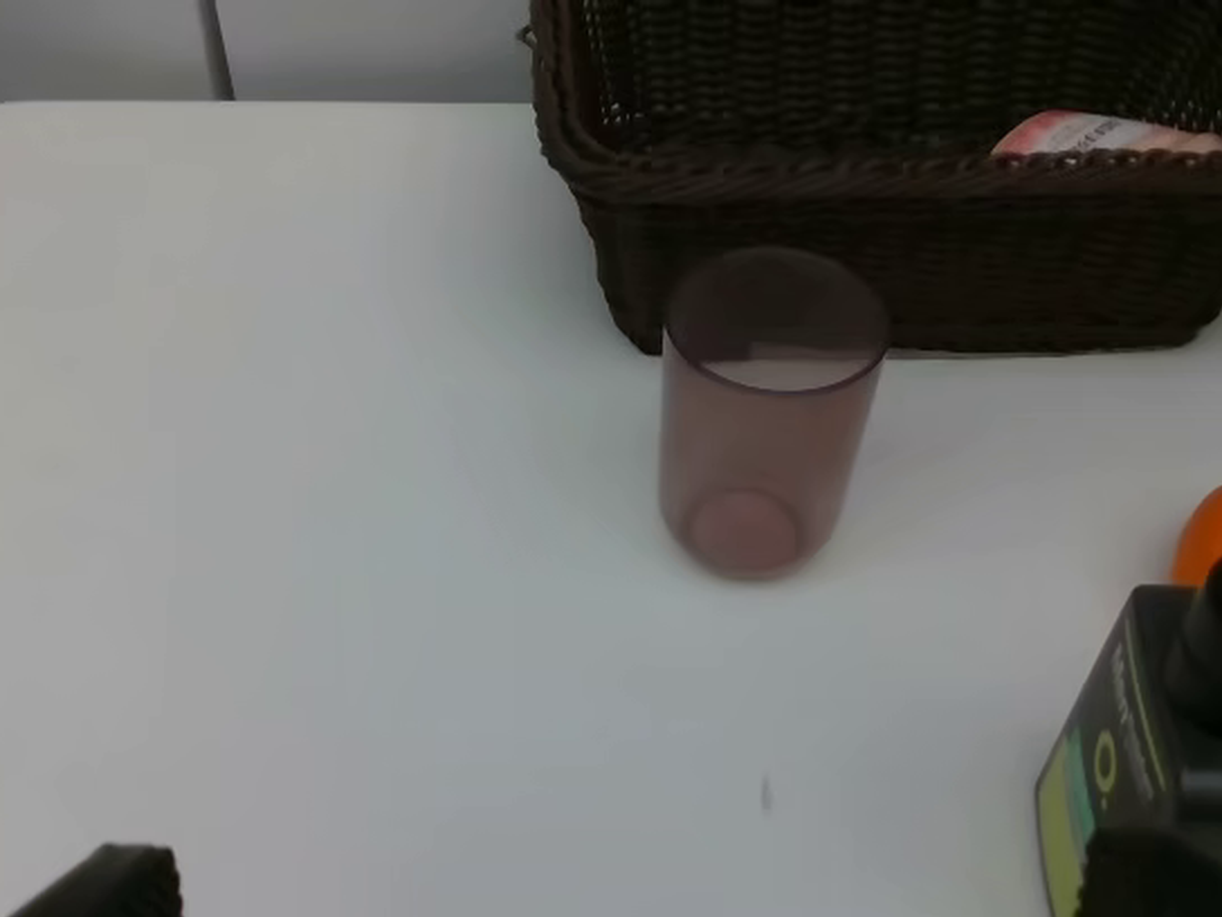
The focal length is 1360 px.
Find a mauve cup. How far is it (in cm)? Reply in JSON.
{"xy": [769, 416], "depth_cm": 39.9}
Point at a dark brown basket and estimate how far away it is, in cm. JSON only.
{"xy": [919, 203], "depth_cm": 46.7}
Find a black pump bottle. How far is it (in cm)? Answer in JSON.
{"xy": [1175, 756], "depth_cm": 30.6}
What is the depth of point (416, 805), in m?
0.413
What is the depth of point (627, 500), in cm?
49.5
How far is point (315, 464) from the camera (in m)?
0.503
